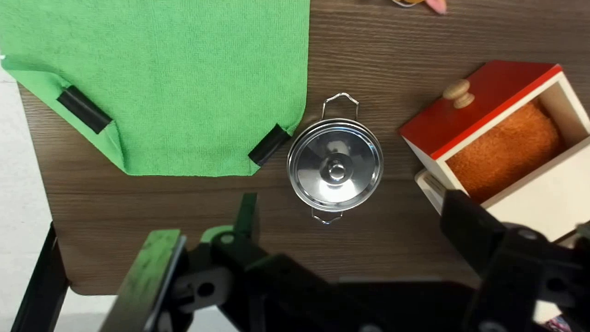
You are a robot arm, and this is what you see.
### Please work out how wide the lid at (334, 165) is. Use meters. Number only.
0.100

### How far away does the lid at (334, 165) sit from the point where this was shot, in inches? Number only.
14.4

